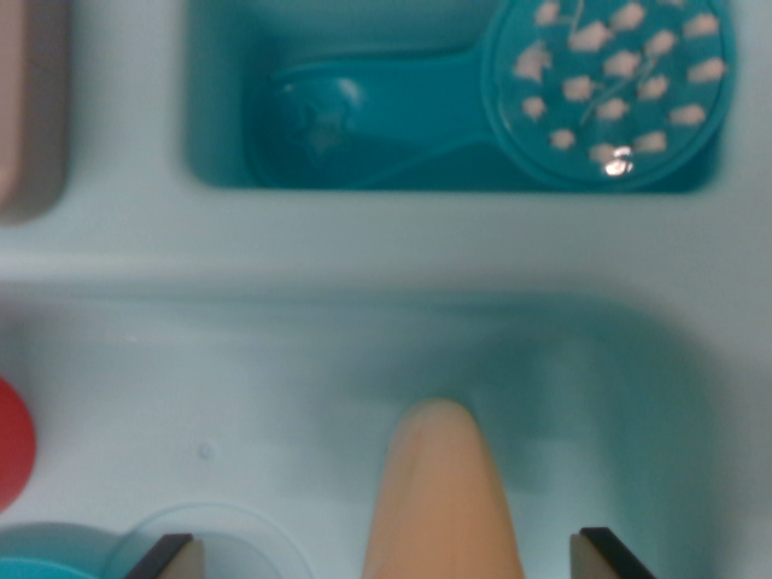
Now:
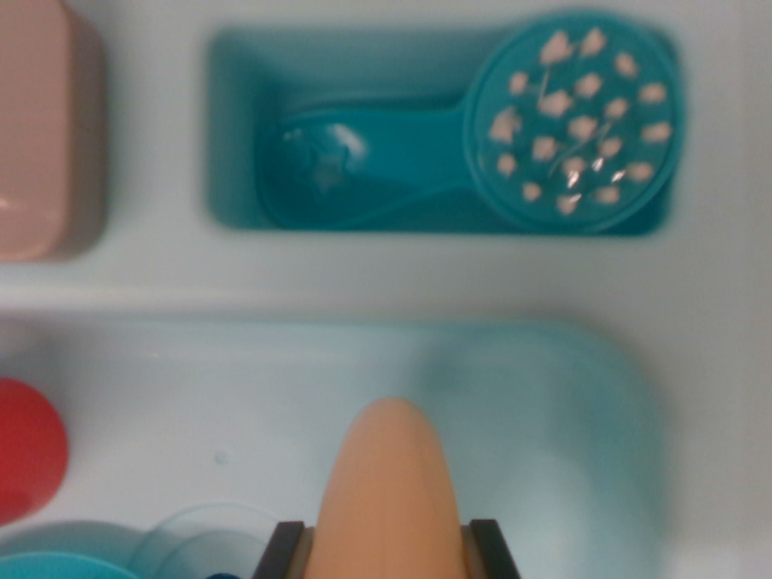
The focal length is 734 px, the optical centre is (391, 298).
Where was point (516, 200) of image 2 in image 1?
[545, 153]
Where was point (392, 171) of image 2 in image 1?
[397, 129]
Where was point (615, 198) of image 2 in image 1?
[662, 146]
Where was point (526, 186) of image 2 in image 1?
[557, 134]
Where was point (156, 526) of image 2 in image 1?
[132, 528]
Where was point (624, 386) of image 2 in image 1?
[660, 370]
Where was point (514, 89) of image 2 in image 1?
[543, 20]
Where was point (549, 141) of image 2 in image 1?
[584, 80]
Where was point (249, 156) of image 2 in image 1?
[235, 111]
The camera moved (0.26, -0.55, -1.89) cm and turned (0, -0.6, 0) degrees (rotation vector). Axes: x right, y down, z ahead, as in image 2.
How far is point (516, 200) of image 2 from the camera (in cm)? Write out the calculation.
In image 1: (545, 153)
Lens distortion: small
With the camera's turn undone = (545, 153) rotated by (0, 0.6, 0) degrees = (553, 153)
Parallax in y = 153 - 200 = -47 px
Pixels from centre = 153 - 298 = -145 px
Depth = (focal length * move down - pixels from centre * move ahead) / parallax = (734 * (-0.55) - (-145) * (-1.89)) / (-47) = (-403.7 - 274.05) / (-47) = -677.75 / (-47) = 14.4 cm
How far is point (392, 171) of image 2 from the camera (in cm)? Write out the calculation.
In image 1: (397, 129)
Lens distortion: small
With the camera's turn undone = (397, 129) rotated by (0, 0.6, 0) degrees = (405, 129)
Parallax in y = 129 - 171 = -42 px
Pixels from centre = 129 - 298 = -169 px
Depth = (focal length * move down - pixels from centre * move ahead) / parallax = (734 * (-0.55) - (-169) * (-1.89)) / (-42) = (-403.7 - 319.41) / (-42) = -723.11 / (-42) = 17.2 cm
